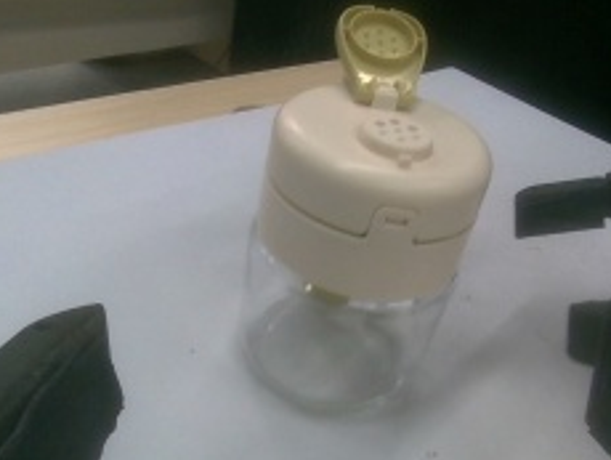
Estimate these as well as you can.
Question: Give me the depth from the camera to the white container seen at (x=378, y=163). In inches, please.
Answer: Roughly 7.0 inches

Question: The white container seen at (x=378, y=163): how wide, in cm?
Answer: Roughly 7.1 centimeters

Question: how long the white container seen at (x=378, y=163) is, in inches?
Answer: Roughly 6.2 inches

